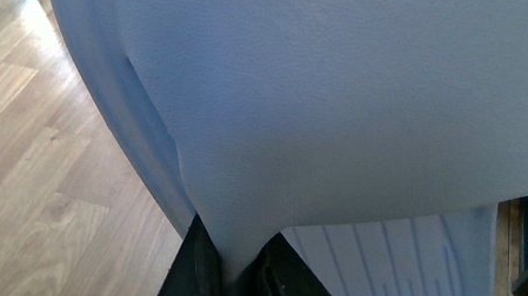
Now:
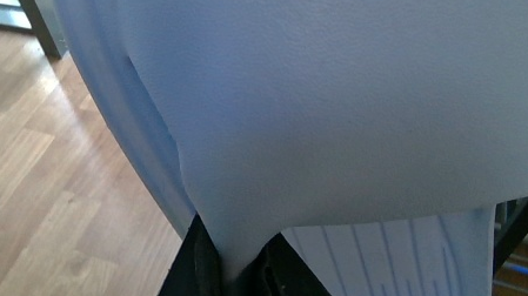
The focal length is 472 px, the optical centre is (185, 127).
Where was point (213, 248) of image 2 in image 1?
on the gripper
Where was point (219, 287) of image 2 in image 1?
on the gripper
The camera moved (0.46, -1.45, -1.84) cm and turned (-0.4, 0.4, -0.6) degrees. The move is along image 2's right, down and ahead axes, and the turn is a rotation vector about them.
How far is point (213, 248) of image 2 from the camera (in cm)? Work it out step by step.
Match in image 1: it moves with the camera, so can't triangulate
Estimated depth ≈ 8.1 cm
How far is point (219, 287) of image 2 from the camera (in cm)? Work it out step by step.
Match in image 1: it moves with the camera, so can't triangulate
Estimated depth ≈ 7.3 cm
